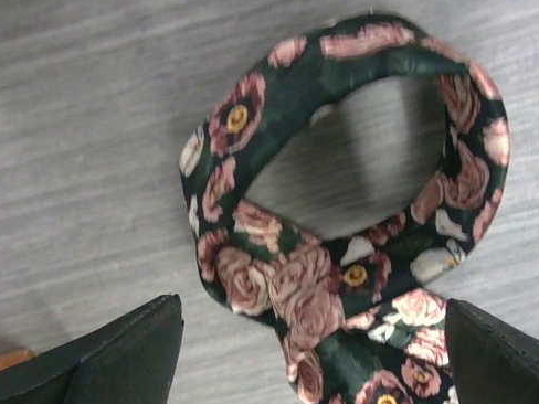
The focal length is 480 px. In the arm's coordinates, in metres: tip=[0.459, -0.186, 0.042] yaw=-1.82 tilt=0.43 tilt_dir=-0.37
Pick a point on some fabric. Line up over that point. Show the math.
Fabric: pixel (331, 289)
Spot straight below the gripper: (312, 302)
Error right in the picture ≈ 0.006 m
Error up in the picture ≈ 0.006 m
Picture right, in the arm's axes = (cos(yaw), sin(yaw)) = (cos(-1.82), sin(-1.82)) = (-0.247, -0.969)
Picture up, in the arm's axes = (-sin(yaw), cos(yaw)) = (0.969, -0.247)
Move = error right × picture right + error up × picture up = 0.006 × (-0.247, -0.969) + 0.006 × (0.969, -0.247) = (0.004, -0.007) m
New position = tip + move = (0.459, -0.186) + (0.004, -0.007) = (0.463, -0.193) m
Distance to move = √(0.004² + (-0.007)²) = 0.008 m
Already lined up (within 0.02 m)? 0.008 < 0.02, so yes
